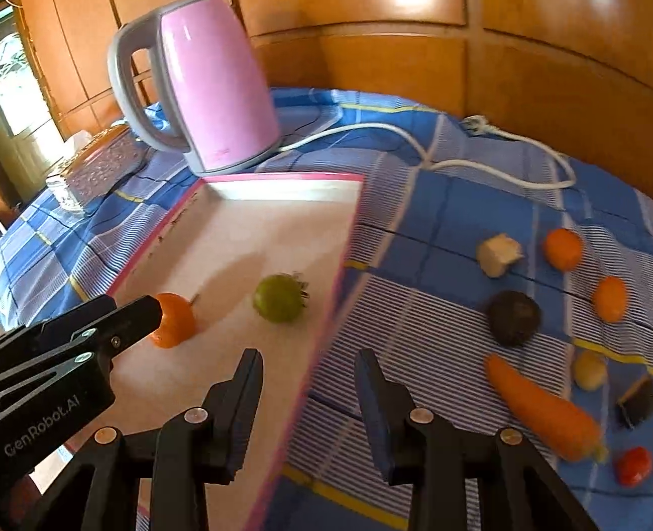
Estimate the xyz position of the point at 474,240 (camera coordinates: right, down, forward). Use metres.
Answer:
(0.132, -0.023, 0.252)

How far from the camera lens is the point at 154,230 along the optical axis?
26.8 cm

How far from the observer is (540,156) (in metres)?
0.32

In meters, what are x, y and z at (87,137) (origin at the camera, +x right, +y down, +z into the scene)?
(-0.431, -0.239, 0.401)

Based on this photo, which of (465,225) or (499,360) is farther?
(465,225)

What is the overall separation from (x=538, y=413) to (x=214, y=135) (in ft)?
1.35

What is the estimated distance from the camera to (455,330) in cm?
19.8

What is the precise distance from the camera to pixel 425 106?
403 millimetres

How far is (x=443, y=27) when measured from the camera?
31.3cm

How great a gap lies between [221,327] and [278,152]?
0.27 metres

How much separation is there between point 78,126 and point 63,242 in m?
0.94

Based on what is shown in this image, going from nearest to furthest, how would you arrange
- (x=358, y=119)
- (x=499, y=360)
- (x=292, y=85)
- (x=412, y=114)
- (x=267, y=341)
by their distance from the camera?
(x=499, y=360) → (x=267, y=341) → (x=412, y=114) → (x=358, y=119) → (x=292, y=85)

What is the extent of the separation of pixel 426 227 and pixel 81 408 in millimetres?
275

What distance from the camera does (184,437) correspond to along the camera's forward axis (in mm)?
64

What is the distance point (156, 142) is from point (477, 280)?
36.6 centimetres

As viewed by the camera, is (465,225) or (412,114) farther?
(412,114)

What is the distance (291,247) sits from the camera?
26.4 cm

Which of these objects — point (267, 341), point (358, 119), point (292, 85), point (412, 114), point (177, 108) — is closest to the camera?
point (267, 341)

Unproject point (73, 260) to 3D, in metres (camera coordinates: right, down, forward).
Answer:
(-0.352, -0.010, 0.326)

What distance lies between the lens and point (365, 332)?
205 millimetres

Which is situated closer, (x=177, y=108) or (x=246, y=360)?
(x=246, y=360)

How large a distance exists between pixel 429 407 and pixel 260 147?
1.141ft

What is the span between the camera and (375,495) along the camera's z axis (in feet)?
0.43
